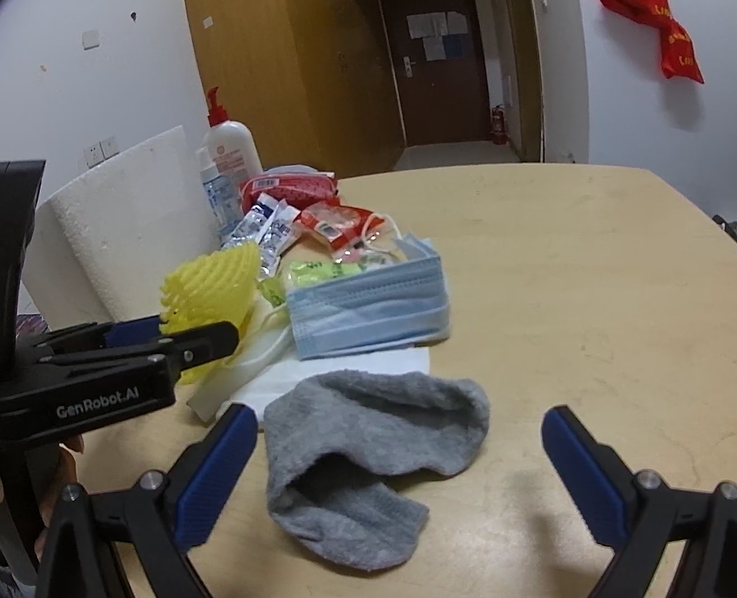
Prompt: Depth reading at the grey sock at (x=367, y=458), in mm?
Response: It's 113 millimetres away.

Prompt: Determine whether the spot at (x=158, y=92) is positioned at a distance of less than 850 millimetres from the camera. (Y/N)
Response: N

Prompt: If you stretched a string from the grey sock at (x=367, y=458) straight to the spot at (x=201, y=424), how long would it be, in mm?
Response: Close to 125 millimetres.

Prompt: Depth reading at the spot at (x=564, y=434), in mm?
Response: About 83 millimetres.

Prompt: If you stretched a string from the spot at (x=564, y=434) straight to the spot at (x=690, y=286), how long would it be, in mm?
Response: 213 millimetres or so.

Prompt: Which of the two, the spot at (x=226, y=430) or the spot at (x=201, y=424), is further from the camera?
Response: The farther one is the spot at (x=201, y=424).

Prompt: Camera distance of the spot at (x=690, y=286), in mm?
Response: That's 173 millimetres.

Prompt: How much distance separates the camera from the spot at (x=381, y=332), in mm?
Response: I'd estimate 190 millimetres.

